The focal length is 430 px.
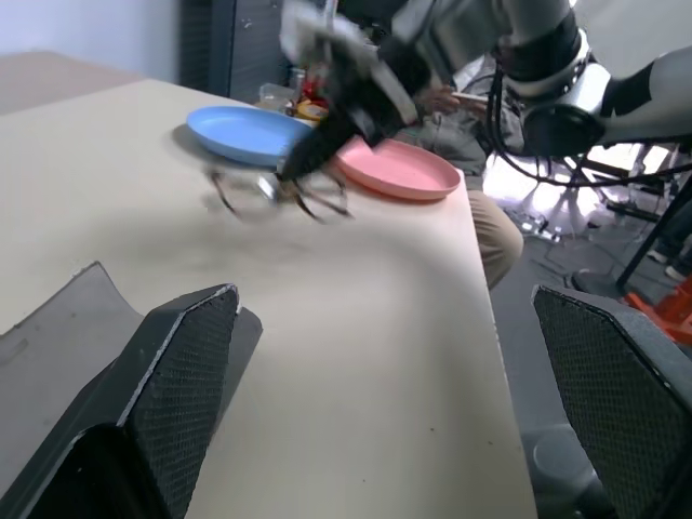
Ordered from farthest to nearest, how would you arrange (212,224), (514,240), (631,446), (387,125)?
(514,240), (212,224), (387,125), (631,446)

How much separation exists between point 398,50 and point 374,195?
0.887 ft

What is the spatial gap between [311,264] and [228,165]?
216 mm

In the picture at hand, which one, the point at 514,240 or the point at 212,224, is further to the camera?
the point at 514,240

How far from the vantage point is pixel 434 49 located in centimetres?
28.8

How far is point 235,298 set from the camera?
0.099 metres

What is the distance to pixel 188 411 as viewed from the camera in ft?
0.237

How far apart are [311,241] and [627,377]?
1.191 feet

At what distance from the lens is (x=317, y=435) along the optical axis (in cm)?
24.2

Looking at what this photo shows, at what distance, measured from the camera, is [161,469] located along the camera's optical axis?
0.206 feet

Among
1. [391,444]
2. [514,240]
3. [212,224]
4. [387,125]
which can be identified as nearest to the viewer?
[391,444]

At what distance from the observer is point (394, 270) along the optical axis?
40.8cm

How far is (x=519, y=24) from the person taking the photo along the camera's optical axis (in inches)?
11.28

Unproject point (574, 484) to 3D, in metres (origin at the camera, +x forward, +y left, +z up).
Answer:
(0.386, -0.208, -0.205)

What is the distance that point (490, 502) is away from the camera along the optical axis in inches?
9.06

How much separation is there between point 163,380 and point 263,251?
0.327 metres

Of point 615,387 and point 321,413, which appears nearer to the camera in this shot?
point 615,387

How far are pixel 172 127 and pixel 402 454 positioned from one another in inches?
21.33

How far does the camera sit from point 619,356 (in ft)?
0.231

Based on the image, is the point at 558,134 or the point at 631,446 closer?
the point at 631,446

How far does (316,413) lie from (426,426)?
6.9 centimetres

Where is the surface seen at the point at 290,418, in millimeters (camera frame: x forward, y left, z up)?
(247, 33, -91)

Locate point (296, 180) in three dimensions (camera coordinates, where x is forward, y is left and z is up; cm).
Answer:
(35.3, 4.2, 6.8)
